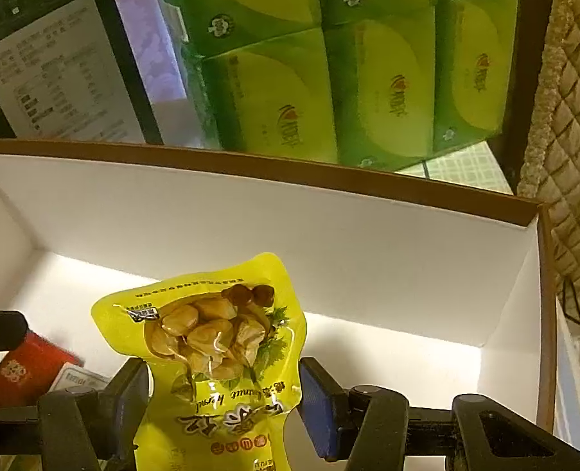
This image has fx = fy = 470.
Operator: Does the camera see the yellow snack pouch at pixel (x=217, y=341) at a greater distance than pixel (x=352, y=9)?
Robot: no
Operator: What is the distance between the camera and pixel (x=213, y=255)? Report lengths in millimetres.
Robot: 276
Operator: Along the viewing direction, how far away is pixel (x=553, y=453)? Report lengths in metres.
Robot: 0.07
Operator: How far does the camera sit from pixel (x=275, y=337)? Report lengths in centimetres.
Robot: 15
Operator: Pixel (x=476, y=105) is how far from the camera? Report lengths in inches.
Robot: 14
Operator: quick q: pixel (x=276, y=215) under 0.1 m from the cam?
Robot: no
